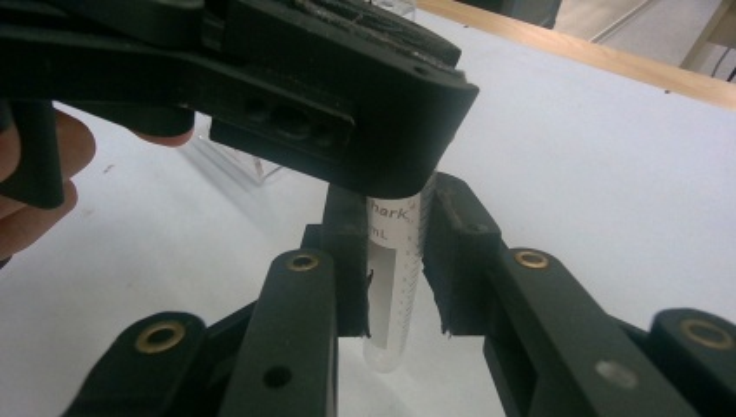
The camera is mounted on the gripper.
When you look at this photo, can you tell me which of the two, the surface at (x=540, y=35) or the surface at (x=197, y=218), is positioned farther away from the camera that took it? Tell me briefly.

I'd go with the surface at (x=540, y=35).

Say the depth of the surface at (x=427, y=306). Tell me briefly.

It's 0.188 metres away.

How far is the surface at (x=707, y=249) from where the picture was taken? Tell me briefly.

0.208 metres or so.

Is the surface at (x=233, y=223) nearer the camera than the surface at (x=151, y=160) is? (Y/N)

Y

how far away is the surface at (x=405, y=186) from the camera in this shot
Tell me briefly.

0.070 metres from the camera.

